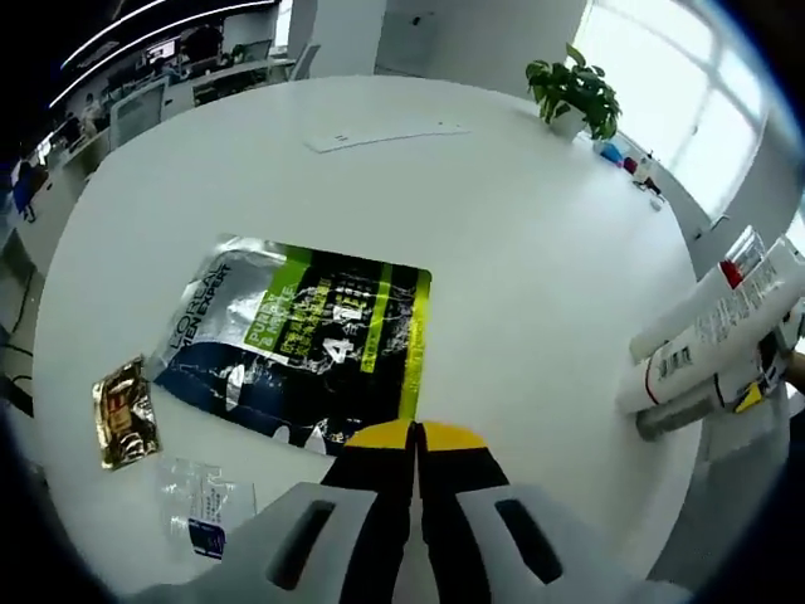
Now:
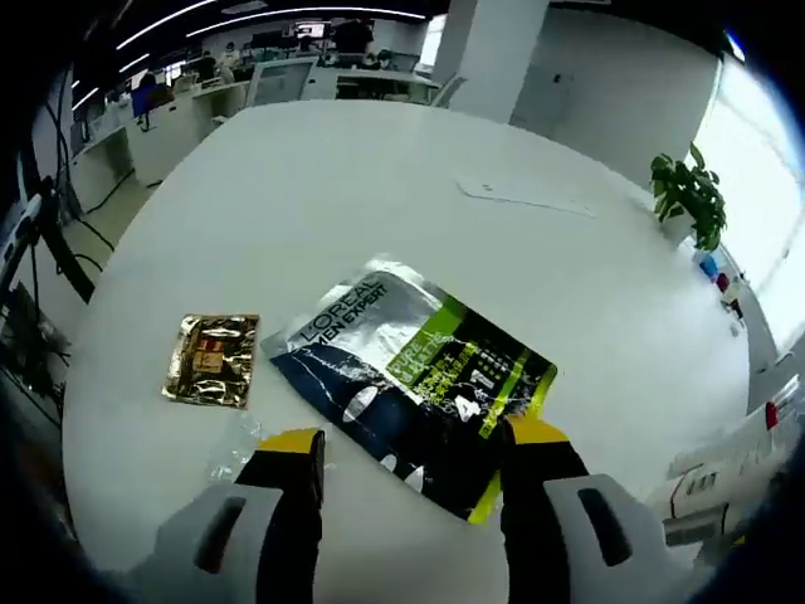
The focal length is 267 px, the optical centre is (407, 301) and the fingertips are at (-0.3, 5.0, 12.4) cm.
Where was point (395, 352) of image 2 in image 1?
[250, 322]
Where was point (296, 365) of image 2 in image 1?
[176, 377]
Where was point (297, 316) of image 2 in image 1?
[164, 331]
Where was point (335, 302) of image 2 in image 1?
[189, 301]
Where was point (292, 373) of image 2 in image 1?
[175, 386]
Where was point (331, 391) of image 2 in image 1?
[212, 386]
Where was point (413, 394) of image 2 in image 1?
[278, 356]
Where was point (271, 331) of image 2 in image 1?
[149, 356]
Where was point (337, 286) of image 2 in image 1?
[188, 285]
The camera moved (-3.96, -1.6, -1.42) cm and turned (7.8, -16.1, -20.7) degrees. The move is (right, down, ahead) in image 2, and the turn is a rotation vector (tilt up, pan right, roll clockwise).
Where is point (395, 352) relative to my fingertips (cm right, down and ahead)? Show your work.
Same point in image 1: (250, 322)
Lens distortion: too large to triangulate
Estimated depth ≈ 14.4 cm
Right of the camera = (x - centre x) * depth / focal length = (395 - 407) * 14.4 / 267 = -0.6 cm
Down from the camera = (y - centre y) * depth / focal length = (352 - 301) * 14.4 / 267 = 2.8 cm
From the fingertips = (right, down, depth) - fingertips = (-0.6, 2.8, 14.4) - (-0.3, 5.0, 12.4) = (-0.3, -2.2, 2.0) cm
Would closing now pinch that exact spot? no
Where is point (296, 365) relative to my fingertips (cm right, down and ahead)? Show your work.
Same point in image 1: (176, 377)
Lens distortion: too large to triangulate
Estimated depth ≈ 13.7 cm
Right of the camera ≈ -6.2 cm
Down from the camera ≈ 3.6 cm
From the fingertips = (right, down, depth) - fingertips = (-6.2, 3.6, 13.7) - (-0.3, 5.0, 12.4) = (-5.9, -1.4, 1.3) cm
Would closing now pinch that exact spot? no
